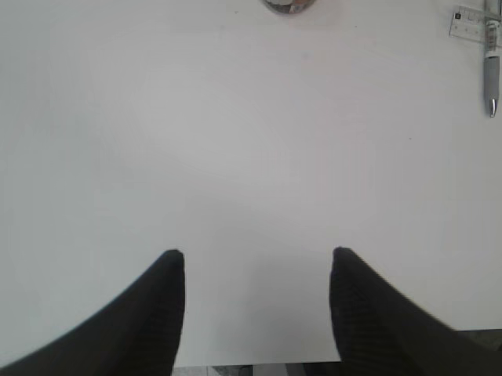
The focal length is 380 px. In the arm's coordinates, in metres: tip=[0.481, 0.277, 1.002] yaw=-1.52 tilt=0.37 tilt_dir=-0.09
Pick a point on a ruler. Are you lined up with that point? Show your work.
Ruler: pixel (467, 21)
Going straight down, the gripper lands at: (241, 208)
Error right in the image ~ 0.211 m
Error up in the image ~ 0.176 m
Image right, in the arm's axes = (cos(yaw), sin(yaw)) = (cos(-1.52), sin(-1.52)) = (0.051, -0.999)
Image up, in the arm's axes = (-sin(yaw), cos(yaw)) = (0.999, 0.051)
Move = error right * image right + error up * image up = 0.211 * (0.051, -0.999) + 0.176 * (0.999, 0.051) = (0.187, -0.202) m
Goal = tip + move = (0.481, 0.277) + (0.187, -0.202) = (0.668, 0.075) m
Length of the move = sqrt(0.187**2 + (-0.202)**2) = 0.275 m
Lined up (within 0.02 m)? 0.275 >= 0.02, so no
